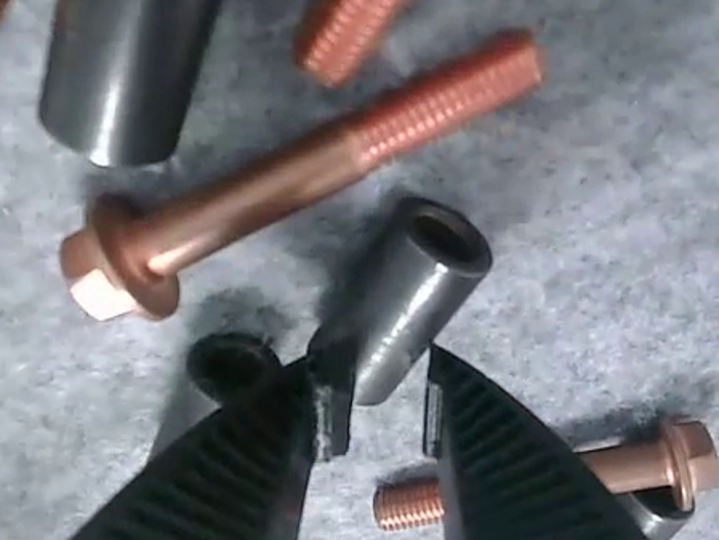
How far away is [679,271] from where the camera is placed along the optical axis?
5.10 inches

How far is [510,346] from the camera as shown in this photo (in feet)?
0.454

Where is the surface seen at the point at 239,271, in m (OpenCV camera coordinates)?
(-0.020, 0.000, 0.122)

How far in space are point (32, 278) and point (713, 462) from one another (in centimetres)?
13.2

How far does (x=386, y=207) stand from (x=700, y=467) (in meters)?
0.086

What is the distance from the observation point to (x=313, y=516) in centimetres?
16.8

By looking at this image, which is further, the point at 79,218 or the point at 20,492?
the point at 20,492

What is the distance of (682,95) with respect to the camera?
0.352ft

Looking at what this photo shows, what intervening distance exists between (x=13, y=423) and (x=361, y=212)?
78 mm

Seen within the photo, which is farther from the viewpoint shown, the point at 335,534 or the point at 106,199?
the point at 335,534

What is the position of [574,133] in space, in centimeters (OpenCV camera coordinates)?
(3.3, -2.1, 11.0)

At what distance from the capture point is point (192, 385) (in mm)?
122

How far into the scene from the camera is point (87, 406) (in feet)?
0.456

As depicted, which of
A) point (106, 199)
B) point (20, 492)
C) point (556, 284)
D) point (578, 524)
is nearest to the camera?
point (578, 524)

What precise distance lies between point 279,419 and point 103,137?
0.048m

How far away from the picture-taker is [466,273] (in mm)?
108

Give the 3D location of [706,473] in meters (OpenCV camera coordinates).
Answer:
(0.071, 0.041, 0.144)

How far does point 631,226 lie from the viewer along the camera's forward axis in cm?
12.2

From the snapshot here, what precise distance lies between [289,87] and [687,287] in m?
0.083

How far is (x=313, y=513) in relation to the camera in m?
0.167

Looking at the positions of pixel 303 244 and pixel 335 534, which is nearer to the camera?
pixel 303 244

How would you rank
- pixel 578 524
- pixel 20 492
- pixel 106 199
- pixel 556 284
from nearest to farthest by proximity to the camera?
1. pixel 578 524
2. pixel 106 199
3. pixel 556 284
4. pixel 20 492

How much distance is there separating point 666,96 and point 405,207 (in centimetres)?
4.4
